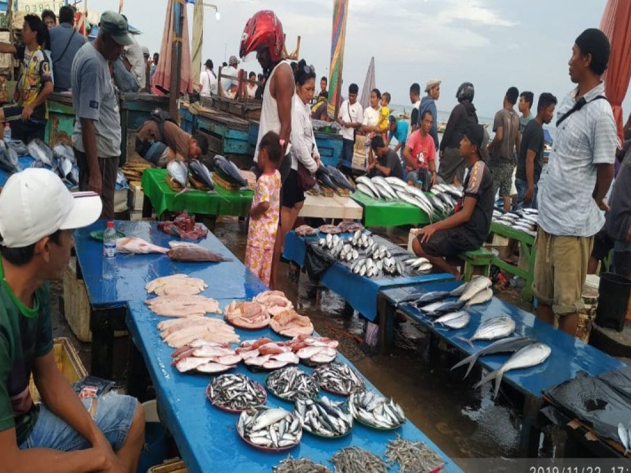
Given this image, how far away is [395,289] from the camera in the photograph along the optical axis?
5214 millimetres

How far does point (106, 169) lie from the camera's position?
5.57 metres

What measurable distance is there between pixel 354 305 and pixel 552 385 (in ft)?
7.44

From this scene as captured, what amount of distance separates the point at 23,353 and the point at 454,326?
10.8 feet

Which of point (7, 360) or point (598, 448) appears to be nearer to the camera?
point (7, 360)

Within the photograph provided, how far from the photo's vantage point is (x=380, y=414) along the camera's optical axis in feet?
8.68

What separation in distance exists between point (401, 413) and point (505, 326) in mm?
2034

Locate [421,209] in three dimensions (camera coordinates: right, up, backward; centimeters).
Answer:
(156, 40, -779)

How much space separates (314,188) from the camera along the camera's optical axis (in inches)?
301

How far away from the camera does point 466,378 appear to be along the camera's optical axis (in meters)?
5.14

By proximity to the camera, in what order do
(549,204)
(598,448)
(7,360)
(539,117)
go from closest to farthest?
(7,360)
(598,448)
(549,204)
(539,117)

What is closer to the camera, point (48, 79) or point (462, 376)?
point (462, 376)

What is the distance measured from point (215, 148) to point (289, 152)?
3757mm

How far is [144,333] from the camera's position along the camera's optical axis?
3.20 meters

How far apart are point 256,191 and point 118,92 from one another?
224 inches

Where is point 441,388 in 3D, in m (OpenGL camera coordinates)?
(1.18, -1.42, -4.95)

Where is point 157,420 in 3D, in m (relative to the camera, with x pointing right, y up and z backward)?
(-1.01, -1.16, -3.31)

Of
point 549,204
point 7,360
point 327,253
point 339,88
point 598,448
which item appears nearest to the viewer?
point 7,360

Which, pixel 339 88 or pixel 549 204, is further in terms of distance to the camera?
pixel 339 88

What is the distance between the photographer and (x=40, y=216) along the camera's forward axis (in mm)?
2014

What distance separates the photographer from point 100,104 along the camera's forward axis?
521 cm

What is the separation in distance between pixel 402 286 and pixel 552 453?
2.02 m

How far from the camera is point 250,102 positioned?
11.0 metres
